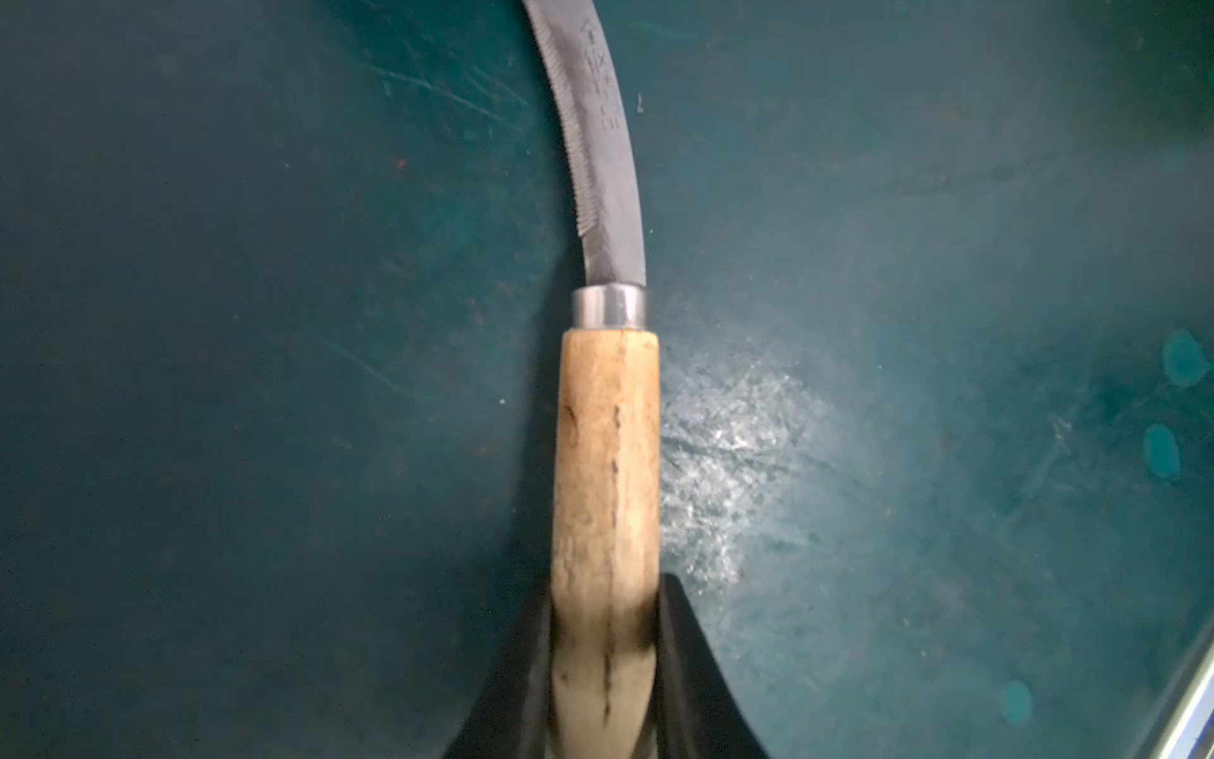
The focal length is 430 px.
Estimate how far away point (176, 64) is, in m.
0.082
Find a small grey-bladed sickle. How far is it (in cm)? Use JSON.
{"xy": [566, 27], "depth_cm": 8.7}
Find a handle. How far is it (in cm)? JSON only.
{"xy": [604, 520], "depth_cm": 7.5}
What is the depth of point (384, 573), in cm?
8.9
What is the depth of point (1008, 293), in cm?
11.8
